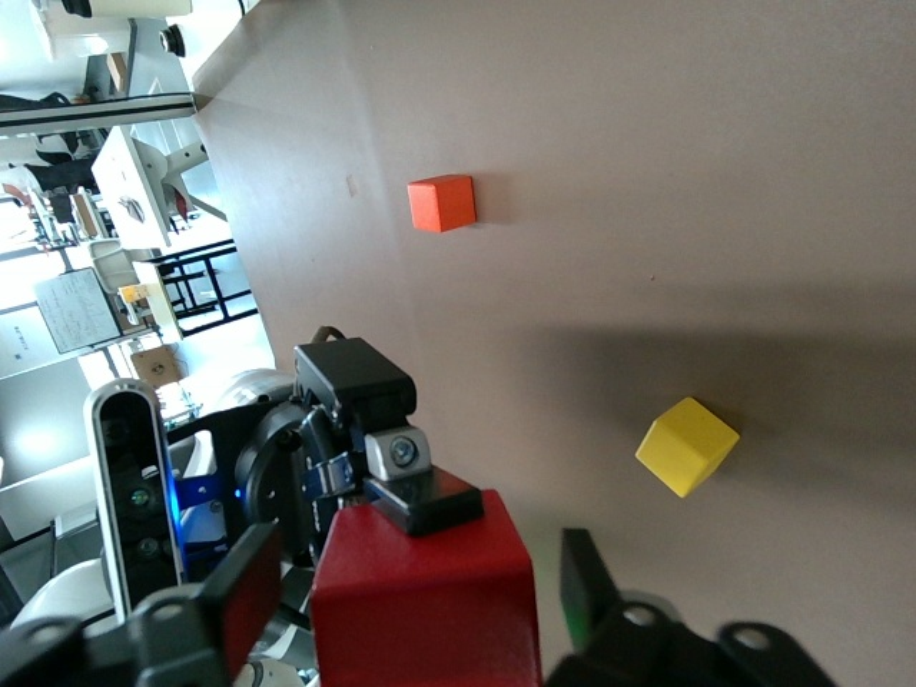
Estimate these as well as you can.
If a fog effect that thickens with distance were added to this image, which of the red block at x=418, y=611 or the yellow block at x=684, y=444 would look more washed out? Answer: The yellow block
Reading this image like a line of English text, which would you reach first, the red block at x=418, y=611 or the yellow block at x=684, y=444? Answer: The red block
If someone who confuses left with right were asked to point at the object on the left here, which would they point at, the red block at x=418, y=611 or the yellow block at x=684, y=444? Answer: The yellow block
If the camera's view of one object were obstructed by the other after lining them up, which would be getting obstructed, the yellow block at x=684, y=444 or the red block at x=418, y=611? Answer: The yellow block
